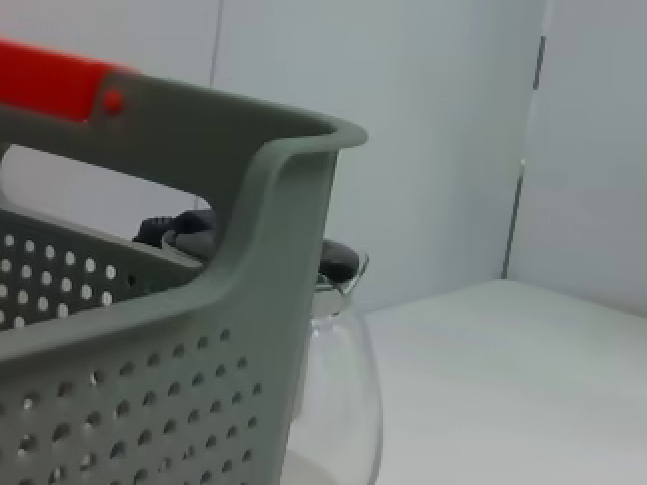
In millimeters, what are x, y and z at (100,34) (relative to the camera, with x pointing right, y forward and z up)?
(-112, 616, 105)

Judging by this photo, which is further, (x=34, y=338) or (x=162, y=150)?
(x=162, y=150)

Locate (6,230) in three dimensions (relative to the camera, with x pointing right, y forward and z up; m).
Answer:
(-0.123, 0.484, 0.005)

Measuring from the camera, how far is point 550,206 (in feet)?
3.350

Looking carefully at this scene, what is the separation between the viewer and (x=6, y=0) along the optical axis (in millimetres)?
566

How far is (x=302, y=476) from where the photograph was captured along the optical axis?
0.541m

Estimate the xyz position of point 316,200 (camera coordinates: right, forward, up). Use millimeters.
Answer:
(-2, 361, 12)

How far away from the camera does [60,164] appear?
2.049 ft

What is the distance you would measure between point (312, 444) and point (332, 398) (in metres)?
0.022

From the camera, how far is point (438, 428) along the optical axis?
0.685 m

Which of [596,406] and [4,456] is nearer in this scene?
[4,456]

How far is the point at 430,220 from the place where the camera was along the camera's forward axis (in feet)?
3.041

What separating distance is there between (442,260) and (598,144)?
0.167 metres

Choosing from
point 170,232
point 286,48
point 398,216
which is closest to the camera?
point 170,232

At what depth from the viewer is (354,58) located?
79.6 cm

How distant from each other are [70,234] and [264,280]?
0.493 feet

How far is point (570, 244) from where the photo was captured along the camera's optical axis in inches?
39.99

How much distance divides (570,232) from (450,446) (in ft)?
1.304

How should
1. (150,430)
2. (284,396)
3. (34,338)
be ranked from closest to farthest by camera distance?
(34,338)
(150,430)
(284,396)

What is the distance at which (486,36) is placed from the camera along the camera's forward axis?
927mm

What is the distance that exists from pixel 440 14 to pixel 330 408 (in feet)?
1.367

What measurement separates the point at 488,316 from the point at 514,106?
18.4 cm

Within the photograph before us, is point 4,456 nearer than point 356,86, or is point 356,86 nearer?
point 4,456
